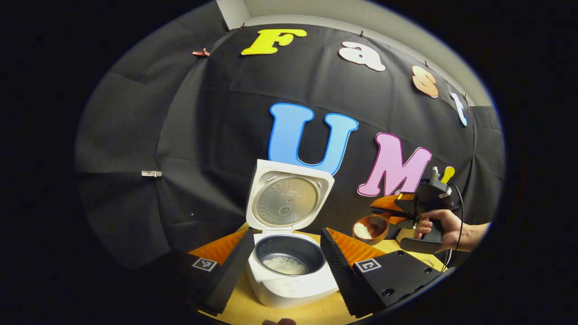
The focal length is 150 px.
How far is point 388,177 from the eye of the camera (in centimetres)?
51.8

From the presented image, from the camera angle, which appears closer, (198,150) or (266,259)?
(266,259)

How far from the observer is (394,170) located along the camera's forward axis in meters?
0.50

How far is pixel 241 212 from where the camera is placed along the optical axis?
0.71 metres

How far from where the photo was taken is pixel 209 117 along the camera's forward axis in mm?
547

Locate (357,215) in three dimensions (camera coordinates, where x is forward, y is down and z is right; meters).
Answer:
(0.591, 0.270, 0.331)

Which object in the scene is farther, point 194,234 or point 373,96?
point 194,234

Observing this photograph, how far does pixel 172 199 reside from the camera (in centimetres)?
50.8

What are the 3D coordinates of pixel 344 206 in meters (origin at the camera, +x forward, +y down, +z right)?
(0.584, 0.207, 0.252)

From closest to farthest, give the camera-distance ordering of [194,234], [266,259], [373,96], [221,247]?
[221,247] → [266,259] → [373,96] → [194,234]

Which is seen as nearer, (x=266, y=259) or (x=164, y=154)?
(x=266, y=259)

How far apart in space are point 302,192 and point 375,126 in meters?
0.41

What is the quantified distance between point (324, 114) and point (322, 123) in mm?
41

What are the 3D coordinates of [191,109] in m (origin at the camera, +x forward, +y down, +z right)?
(0.514, -0.292, -0.446)

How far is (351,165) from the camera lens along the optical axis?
20.94 inches

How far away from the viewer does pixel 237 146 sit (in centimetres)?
56.9

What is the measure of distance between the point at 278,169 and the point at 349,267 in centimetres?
29.6

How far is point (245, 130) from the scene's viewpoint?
21.52 inches

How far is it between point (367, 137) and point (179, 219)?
96.1cm

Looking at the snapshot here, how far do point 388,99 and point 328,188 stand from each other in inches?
19.80

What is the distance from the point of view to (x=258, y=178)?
33.9 cm

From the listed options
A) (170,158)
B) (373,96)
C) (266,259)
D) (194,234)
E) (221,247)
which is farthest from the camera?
(194,234)

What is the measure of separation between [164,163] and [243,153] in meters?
0.38
